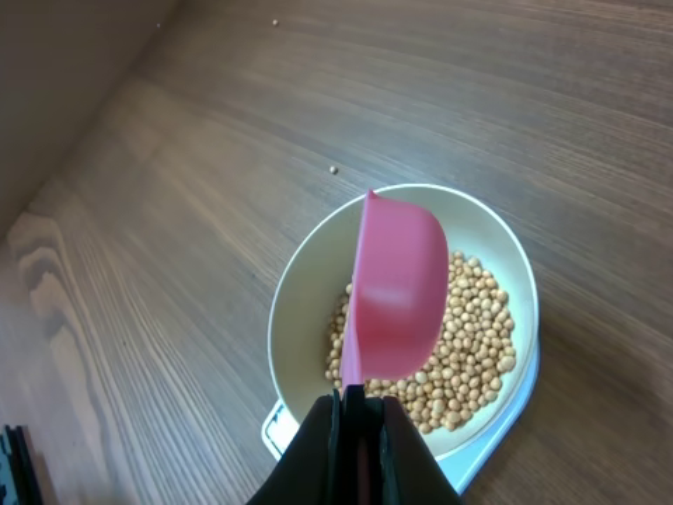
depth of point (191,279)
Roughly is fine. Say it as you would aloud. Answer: twenty-one inches
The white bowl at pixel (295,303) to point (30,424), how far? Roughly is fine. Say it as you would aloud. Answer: nineteen inches
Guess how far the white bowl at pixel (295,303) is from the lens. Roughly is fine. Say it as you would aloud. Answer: twelve inches
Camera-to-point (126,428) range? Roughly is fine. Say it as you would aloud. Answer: nineteen inches
